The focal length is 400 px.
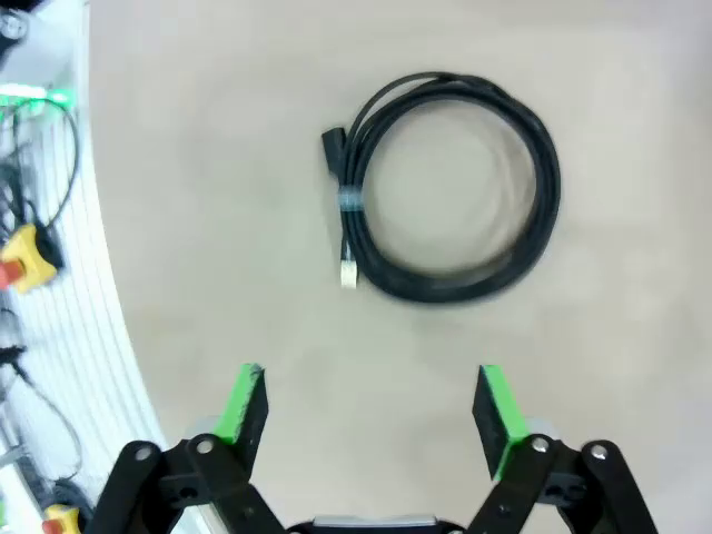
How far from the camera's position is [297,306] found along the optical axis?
11.13 inches

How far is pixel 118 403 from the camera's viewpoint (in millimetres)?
500

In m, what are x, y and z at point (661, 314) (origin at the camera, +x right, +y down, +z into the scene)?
(0.236, 0.031, 0.248)

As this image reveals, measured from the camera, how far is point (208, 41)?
25.8 cm

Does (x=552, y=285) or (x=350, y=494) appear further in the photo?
(x=350, y=494)

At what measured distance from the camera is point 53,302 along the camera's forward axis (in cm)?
49.4

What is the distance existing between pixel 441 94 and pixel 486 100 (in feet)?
0.096

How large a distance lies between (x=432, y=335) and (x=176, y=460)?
0.684 ft

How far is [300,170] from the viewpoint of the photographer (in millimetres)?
266

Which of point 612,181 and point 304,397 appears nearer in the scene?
point 612,181

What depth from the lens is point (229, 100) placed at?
26.4cm

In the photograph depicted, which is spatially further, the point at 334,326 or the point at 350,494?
the point at 350,494

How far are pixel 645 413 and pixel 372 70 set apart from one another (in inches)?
13.57

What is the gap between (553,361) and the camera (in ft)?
0.869

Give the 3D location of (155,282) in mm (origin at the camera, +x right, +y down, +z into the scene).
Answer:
(-163, 6, 296)

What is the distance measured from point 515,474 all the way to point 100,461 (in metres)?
0.702

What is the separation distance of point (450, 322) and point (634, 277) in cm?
14.6

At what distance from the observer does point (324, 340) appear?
284 millimetres

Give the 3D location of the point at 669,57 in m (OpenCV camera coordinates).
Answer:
(0.247, -0.172, 0.212)

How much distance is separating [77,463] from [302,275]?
63.4cm

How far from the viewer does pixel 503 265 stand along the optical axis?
25.3 cm
